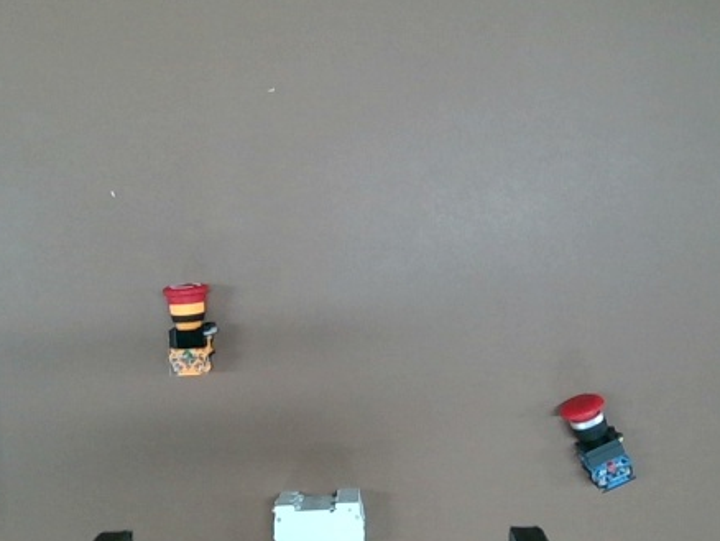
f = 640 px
Q1. I'd like the distance from the camera to the spot at 268,268.
A1. Around 56.4 cm

Q2. What's the spatial distance between the spot at 544,439 and the spot at 341,494?
A2. Around 18.9 cm

Q3. How distant is the spot at 142,490 from the spot at 268,268?
A3. Around 23.5 cm

Q4. the depth at the spot at 319,352?
A4. Around 56.4 cm

